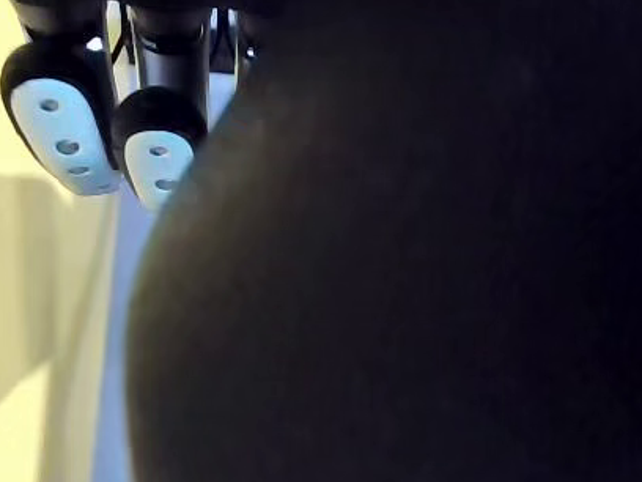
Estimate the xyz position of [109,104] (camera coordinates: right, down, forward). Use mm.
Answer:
(-50, -32, 108)

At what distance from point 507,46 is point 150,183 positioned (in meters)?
0.089

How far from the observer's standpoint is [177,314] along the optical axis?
0.063 m

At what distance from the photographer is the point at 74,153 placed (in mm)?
112

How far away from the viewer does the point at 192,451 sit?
0.060 meters

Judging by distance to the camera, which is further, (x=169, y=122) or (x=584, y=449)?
(x=169, y=122)

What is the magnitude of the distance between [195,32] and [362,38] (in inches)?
2.20

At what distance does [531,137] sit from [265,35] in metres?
0.048

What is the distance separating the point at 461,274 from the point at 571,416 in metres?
0.016

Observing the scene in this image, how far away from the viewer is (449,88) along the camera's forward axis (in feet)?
0.171

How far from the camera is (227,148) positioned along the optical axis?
0.068m

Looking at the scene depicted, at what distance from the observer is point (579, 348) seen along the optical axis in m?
0.046

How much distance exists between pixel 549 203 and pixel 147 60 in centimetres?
9.3

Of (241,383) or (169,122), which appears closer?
(241,383)

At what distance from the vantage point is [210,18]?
101mm

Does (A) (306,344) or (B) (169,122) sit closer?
(A) (306,344)

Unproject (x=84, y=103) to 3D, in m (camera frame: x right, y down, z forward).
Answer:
(-0.052, -0.030, 0.100)

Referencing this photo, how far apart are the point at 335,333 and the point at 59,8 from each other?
7.8cm

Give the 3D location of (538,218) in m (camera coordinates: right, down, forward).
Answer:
(0.021, -0.002, 0.047)

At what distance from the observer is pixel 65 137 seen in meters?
0.107

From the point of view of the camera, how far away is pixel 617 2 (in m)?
0.048
